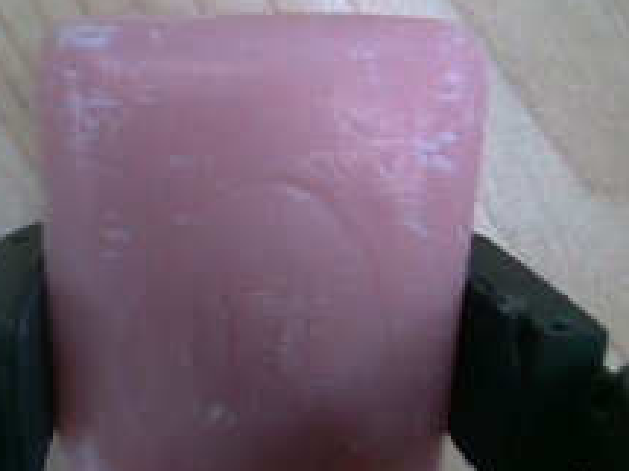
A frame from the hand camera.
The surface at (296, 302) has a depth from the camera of 69 millimeters.
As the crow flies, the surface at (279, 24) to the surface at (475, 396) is 50 millimeters.
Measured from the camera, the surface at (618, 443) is 70 millimeters away.
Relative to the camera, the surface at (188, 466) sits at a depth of 73 millimeters.
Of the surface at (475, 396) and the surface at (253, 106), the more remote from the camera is the surface at (475, 396).
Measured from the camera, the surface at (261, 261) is 67 millimeters away.
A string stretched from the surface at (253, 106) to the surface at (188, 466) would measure 42 millimeters.
